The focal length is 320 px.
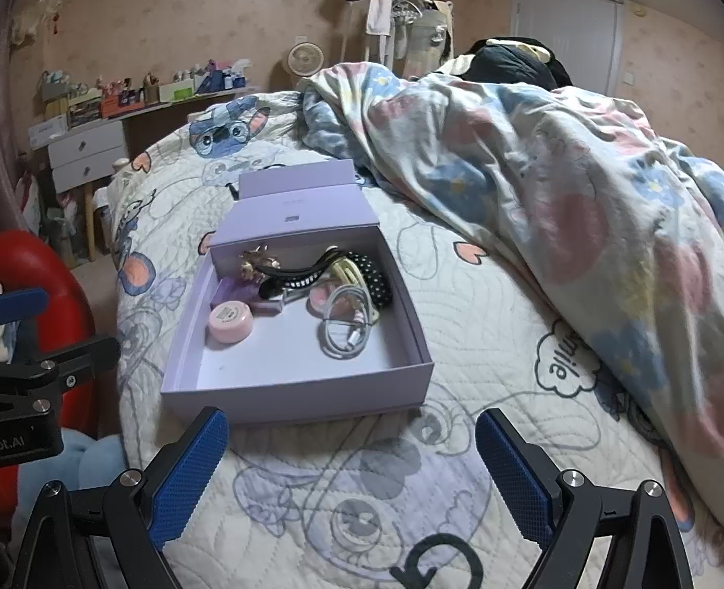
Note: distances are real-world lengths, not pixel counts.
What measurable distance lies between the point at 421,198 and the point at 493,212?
0.430ft

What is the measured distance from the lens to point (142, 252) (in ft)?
1.359

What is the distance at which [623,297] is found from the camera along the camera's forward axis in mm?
272

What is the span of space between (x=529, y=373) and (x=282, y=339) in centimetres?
26.9

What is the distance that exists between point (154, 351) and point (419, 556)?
326 millimetres

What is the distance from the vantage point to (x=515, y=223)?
16.26 inches

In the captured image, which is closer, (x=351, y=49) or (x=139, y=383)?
(x=139, y=383)

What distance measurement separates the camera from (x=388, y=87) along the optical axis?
2.437ft

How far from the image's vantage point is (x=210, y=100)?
1.403 metres

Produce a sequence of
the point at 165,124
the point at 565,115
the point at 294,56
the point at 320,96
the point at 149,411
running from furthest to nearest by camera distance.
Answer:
the point at 294,56 > the point at 165,124 > the point at 320,96 > the point at 565,115 > the point at 149,411

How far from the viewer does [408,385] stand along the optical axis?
246 millimetres

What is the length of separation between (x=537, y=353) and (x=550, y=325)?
6.0 centimetres

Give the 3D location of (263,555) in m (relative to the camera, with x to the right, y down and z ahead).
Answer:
(-0.072, 0.189, 0.170)

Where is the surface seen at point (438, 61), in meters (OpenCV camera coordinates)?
(0.450, -1.364, 1.480)

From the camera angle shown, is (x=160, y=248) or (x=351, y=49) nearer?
(x=160, y=248)

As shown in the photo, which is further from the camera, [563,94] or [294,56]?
[294,56]

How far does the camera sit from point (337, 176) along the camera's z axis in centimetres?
58.1

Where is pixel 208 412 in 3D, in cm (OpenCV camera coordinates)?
(-5.5, 4.2, 10.1)

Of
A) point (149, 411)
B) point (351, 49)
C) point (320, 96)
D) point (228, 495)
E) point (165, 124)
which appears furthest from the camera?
point (351, 49)

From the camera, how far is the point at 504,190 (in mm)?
437

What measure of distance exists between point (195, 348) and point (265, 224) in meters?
0.195

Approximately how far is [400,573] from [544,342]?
301mm

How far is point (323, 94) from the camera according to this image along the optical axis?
76.8 centimetres
